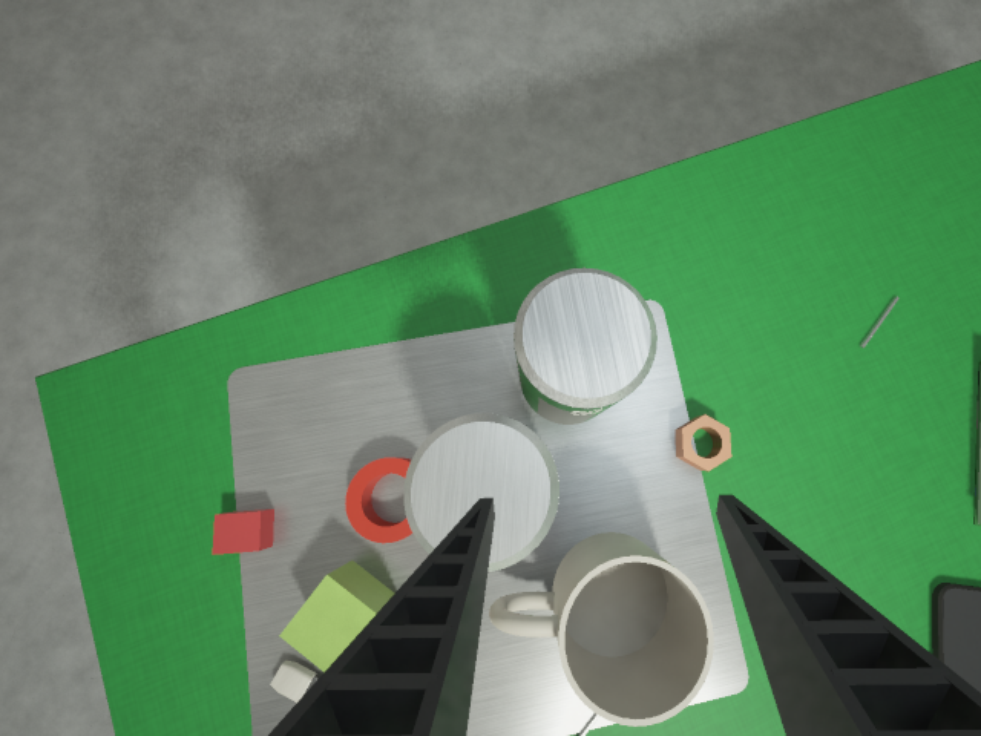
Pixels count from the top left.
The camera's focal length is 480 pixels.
Determine how far the end effector tips are from the block at <242, 531>.
Distance from the fingertips to the block at <242, 531>: 26.7 cm.
In the approach direction, what's the distance between the fingertips and the roll of tape at <364, 502>?
Moving straight along its axis, the tool tip reaches the level of the roll of tape at <364, 502> after 13.2 cm.
Could you tell me the side and height adjustment to line the gripper up with the plug at <293, 680>?
In the plane normal to the approach direction, the tool must move to align with the plug at <293, 680> by 17.1 cm left and 20.1 cm down.
